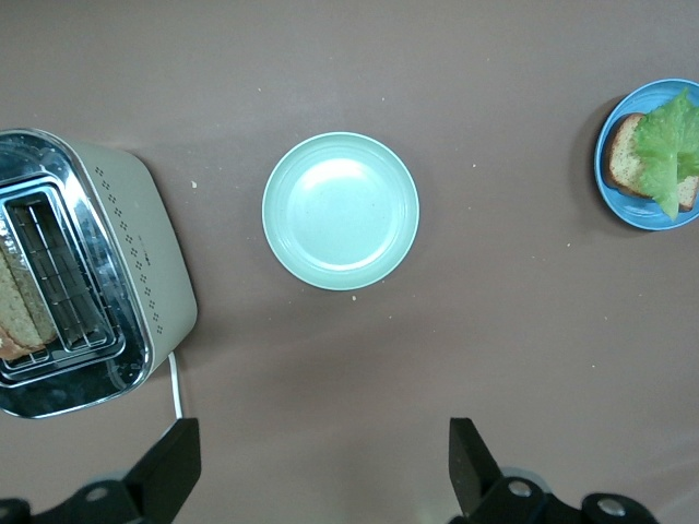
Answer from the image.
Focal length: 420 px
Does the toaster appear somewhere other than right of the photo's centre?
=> Yes
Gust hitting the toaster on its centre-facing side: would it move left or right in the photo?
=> Left
